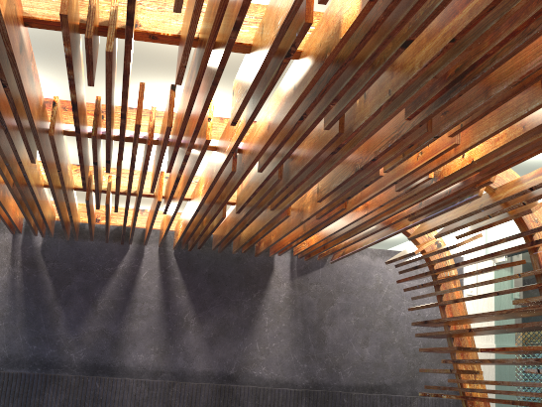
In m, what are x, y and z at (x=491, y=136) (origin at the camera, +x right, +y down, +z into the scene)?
(0.97, -0.29, 3.80)

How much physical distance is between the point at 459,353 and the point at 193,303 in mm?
2545

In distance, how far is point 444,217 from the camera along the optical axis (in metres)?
5.90

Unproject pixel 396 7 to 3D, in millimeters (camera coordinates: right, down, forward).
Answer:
(392, -609, 2667)

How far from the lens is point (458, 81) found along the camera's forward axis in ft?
10.3

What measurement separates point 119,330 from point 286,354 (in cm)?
155

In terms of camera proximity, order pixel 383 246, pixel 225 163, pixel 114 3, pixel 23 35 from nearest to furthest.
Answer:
pixel 114 3, pixel 23 35, pixel 225 163, pixel 383 246

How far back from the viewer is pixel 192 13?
2.66 metres

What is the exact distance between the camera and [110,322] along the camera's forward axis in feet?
26.0

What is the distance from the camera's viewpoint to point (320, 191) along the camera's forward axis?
540 centimetres

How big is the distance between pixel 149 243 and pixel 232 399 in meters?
1.59

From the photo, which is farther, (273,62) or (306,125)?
(306,125)

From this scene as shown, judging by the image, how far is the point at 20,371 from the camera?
772cm

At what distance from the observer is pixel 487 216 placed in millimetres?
5197

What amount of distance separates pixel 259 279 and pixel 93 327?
1.57m

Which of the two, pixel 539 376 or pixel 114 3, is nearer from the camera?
pixel 114 3

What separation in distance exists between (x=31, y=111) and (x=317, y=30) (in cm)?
145

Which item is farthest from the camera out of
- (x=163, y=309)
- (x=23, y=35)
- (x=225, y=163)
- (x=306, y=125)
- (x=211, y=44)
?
(x=163, y=309)

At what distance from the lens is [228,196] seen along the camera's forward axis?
542 centimetres

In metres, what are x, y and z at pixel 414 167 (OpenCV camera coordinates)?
(0.74, -0.19, 4.50)

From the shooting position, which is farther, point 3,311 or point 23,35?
point 3,311

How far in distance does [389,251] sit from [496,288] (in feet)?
3.56

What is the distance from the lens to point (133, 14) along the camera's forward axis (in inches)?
106
